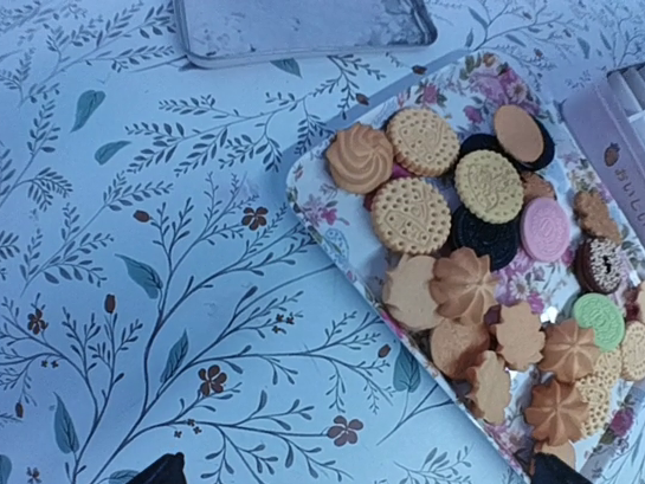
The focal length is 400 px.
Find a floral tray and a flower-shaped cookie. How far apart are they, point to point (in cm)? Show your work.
Floral tray: at (468, 89), depth ~ 27.0 cm
Flower-shaped cookie: at (462, 286), depth ~ 20.9 cm
Offset across the image ~ 14.7 cm
Depth offset = 27.0 - 20.9 = 6.1 cm
Straight-line distance = sqrt(offset across the image**2 + depth offset**2) = sqrt(14.7**2 + 6.1**2) = 15.9 cm
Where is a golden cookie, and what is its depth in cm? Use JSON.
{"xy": [410, 210], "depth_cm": 22.4}
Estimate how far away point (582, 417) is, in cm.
21.6
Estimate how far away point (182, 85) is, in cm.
21.5
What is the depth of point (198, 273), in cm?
20.1
